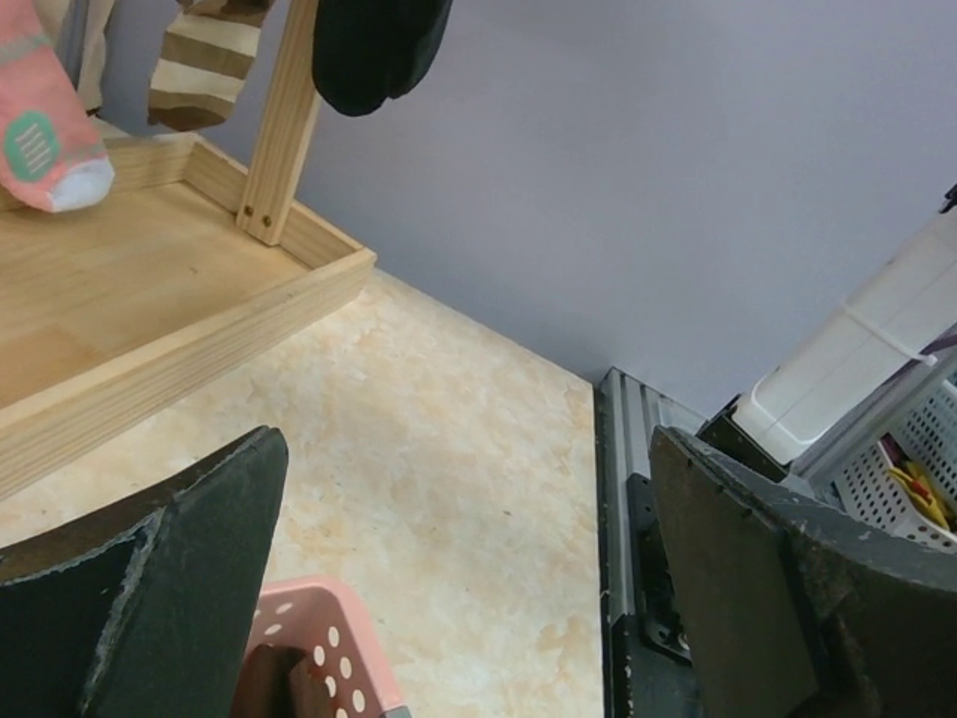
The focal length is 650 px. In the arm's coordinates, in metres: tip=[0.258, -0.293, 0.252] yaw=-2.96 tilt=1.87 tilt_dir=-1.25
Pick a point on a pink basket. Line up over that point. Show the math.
Pink basket: pixel (311, 617)
Where the gripper would land: below the picture
Gap right in the picture ~ 0.001 m
Gap up in the picture ~ 0.071 m
Picture right, in the arm's axes = (cos(yaw), sin(yaw)) = (cos(-2.96), sin(-2.96)) = (-0.984, -0.181)
Picture up, in the arm's axes = (-sin(yaw), cos(yaw)) = (0.181, -0.984)
Move = gap right * picture right + gap up * picture up = 0.001 * (-0.984, -0.181) + 0.071 * (0.181, -0.984) = (0.012, -0.070) m
Goal = tip + move = (0.258, -0.293) + (0.012, -0.070) = (0.270, -0.363) m
Length of the move = sqrt(0.012**2 + (-0.070)**2) = 0.071 m
Already lined up (within 0.02 m)? 0.071 >= 0.02, so no
